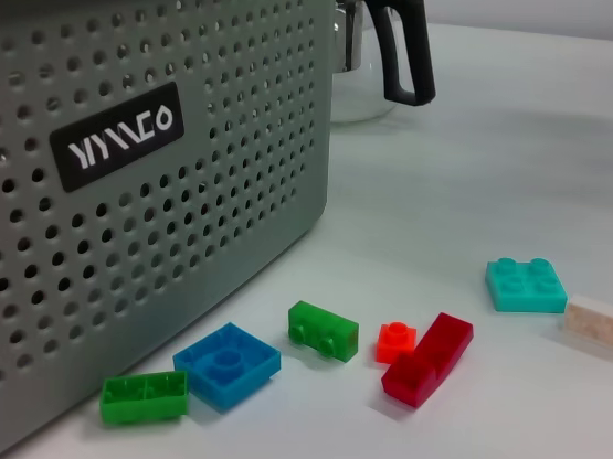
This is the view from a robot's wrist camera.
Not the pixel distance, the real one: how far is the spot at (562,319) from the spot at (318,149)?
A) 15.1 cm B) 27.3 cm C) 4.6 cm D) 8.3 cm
A
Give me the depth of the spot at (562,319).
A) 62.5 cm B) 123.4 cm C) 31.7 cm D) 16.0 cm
C
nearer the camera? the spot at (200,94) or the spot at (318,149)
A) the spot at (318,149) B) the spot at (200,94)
B
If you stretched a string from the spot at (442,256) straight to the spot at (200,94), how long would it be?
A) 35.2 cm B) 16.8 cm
B
